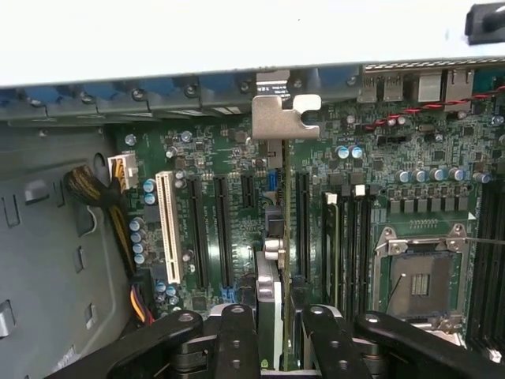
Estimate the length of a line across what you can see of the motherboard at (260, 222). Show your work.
Physical size ≈ 27.4 cm
Opposite edges: (129, 224), (479, 219)
Size in the image = √((479 - 129)² + (224 - 219)²) = 350 px
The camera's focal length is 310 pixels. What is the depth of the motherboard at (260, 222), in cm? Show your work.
Depth = focal length × physical size / size in the image = 310 × 27.4 / 350 = 24.3 cm
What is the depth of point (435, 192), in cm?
23.8
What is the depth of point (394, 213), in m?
0.241
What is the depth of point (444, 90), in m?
0.197
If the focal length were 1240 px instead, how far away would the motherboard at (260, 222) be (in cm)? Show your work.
Depth = focal length × physical size / size in the image = 1240 × 27.4 / 350 = 97.1 cm
